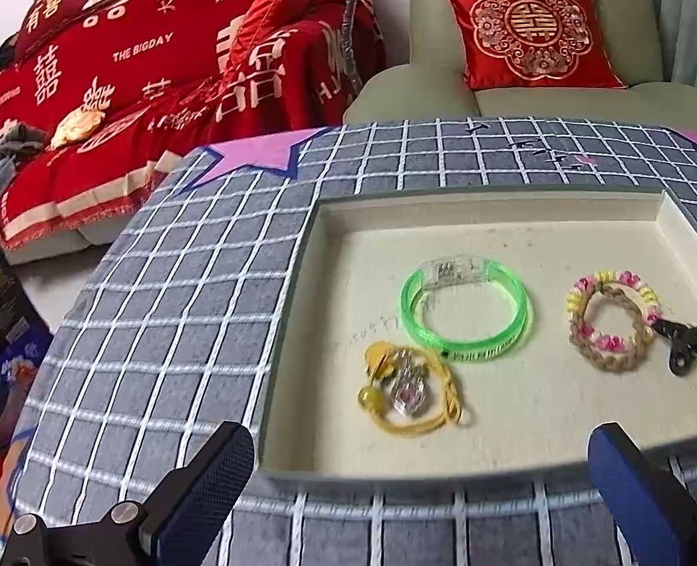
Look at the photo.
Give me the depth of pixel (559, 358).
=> 8.3 inches
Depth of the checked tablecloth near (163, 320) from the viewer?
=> 11.9 inches
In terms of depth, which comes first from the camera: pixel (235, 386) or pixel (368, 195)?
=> pixel (235, 386)
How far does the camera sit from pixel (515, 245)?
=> 11.2 inches
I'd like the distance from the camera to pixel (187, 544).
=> 2.7 inches
